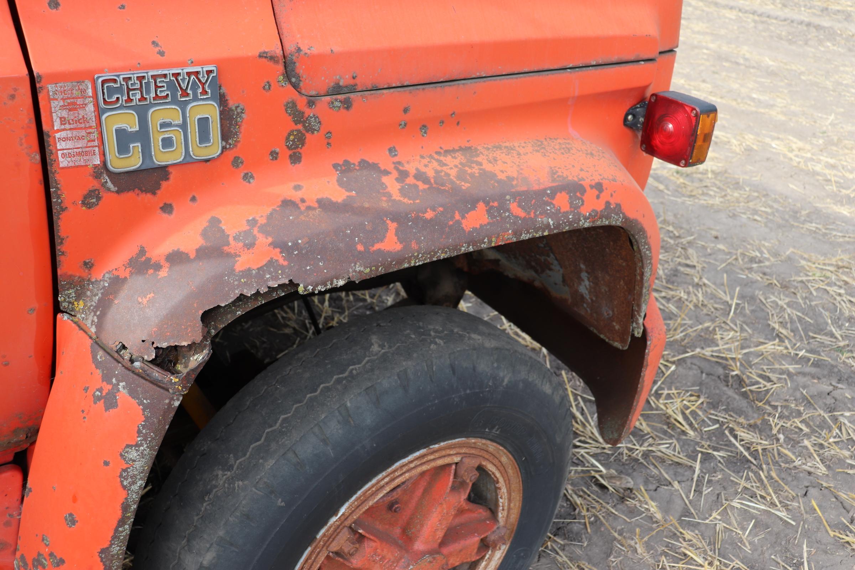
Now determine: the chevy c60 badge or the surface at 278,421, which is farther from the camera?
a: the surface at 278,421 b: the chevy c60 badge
a
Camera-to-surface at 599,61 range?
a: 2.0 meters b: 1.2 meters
a
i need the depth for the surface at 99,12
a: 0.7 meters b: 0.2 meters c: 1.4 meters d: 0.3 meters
c
